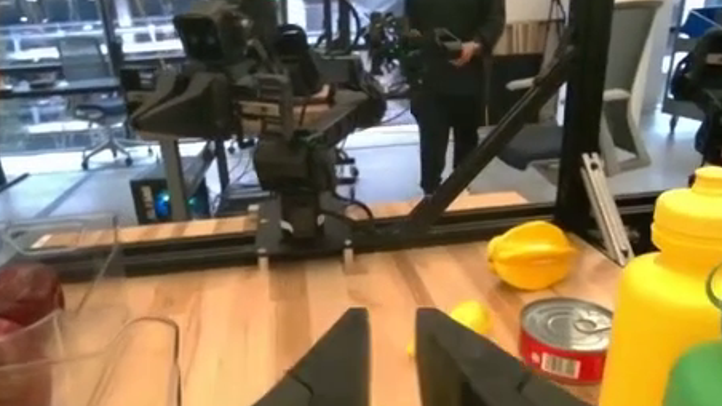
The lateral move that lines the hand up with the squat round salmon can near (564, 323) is 17.1 centimetres right.
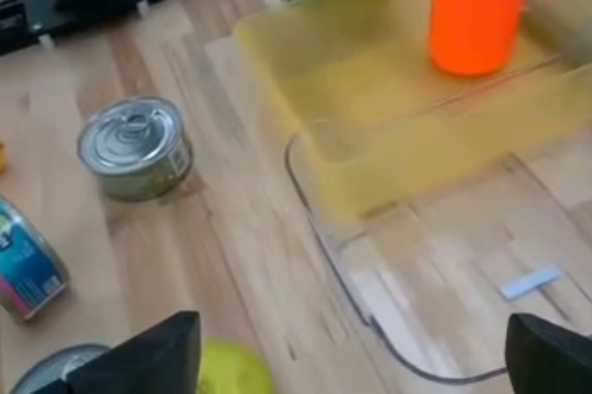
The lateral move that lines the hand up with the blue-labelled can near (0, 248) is 19.4 centimetres left.
